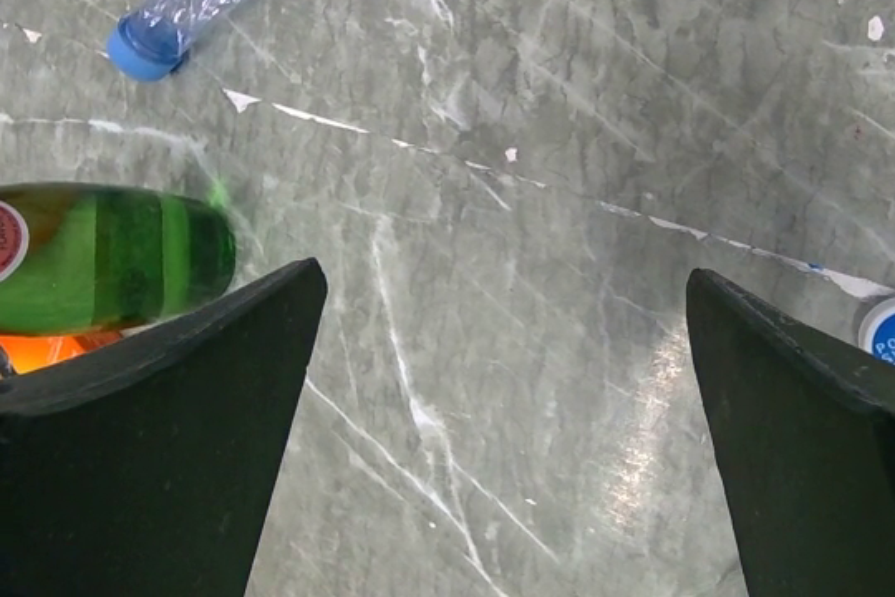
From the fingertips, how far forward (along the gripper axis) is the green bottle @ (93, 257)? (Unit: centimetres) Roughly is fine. 7 cm from the fingertips.
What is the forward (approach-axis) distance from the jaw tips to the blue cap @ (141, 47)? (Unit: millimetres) Around 191 mm forward.
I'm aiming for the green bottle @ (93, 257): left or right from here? Hmm, left.
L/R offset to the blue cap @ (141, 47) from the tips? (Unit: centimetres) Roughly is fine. Maybe 20 cm left.
